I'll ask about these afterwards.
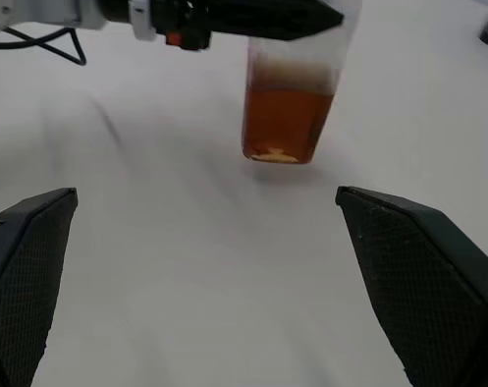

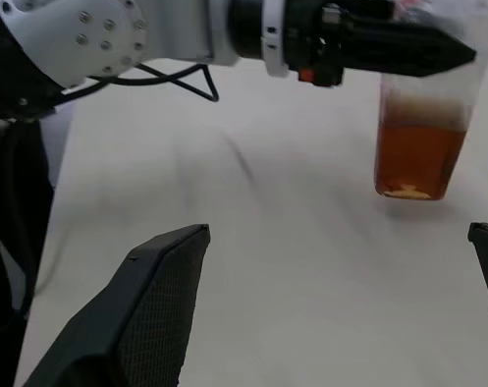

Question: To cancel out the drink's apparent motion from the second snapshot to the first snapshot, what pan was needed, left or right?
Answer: left

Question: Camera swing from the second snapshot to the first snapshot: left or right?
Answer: right

